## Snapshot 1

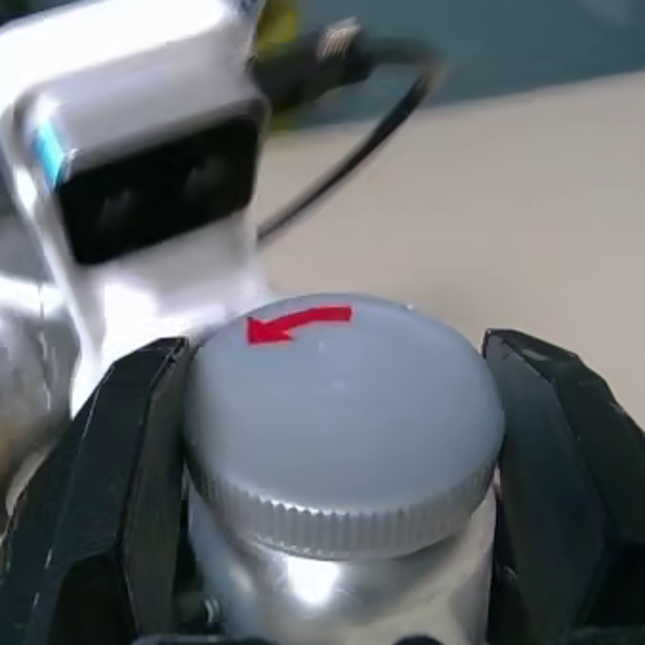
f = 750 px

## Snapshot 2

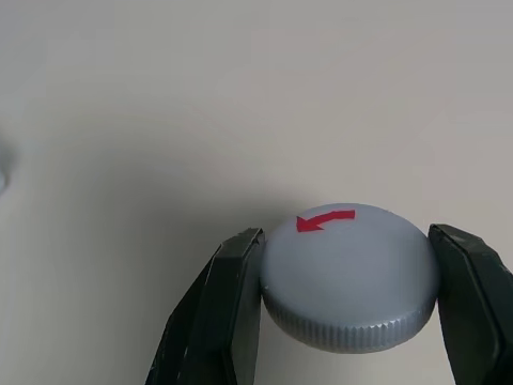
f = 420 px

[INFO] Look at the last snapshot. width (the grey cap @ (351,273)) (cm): 4.6
